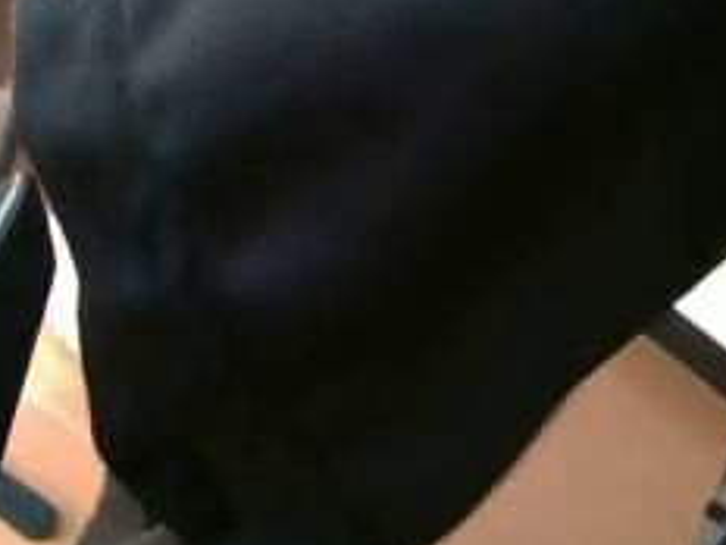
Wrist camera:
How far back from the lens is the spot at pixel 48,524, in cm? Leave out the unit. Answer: 118.0
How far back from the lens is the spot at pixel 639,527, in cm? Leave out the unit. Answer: 158.2
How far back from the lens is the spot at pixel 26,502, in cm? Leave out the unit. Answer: 117.5
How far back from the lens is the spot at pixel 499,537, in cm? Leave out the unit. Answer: 145.5
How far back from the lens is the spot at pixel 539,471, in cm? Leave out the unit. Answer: 154.8
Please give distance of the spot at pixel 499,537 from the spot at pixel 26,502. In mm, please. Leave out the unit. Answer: 655
